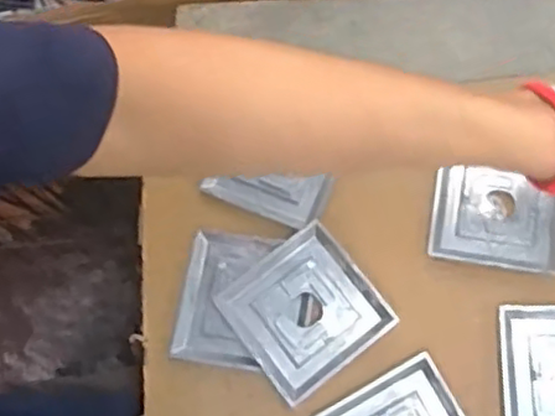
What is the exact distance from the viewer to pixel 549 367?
17.81 inches

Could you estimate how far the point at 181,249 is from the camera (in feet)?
1.687

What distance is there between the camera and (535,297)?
47.0 centimetres

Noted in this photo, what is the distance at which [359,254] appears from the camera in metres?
0.503

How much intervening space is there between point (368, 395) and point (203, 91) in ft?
0.791

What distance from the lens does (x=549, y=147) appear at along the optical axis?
1.117 feet

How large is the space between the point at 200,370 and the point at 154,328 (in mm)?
44

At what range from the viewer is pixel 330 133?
1.125 feet

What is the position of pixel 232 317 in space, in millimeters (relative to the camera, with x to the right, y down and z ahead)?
(-30, 74, 487)

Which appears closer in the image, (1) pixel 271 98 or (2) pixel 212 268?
(1) pixel 271 98

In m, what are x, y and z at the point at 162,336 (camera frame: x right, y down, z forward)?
(-0.077, 0.087, 0.496)

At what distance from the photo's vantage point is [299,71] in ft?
1.093

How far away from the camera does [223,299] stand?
1.607ft

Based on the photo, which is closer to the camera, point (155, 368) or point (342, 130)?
point (342, 130)

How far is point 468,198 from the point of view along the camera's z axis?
494 millimetres

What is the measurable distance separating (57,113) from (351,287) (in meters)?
0.244

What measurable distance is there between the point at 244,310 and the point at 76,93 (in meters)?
0.222

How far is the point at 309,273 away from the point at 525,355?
6.03 inches

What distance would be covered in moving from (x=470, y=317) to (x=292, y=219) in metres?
0.139

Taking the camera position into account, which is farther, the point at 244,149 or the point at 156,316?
the point at 156,316

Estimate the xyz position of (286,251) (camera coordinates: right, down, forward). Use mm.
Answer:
(7, 30, 495)
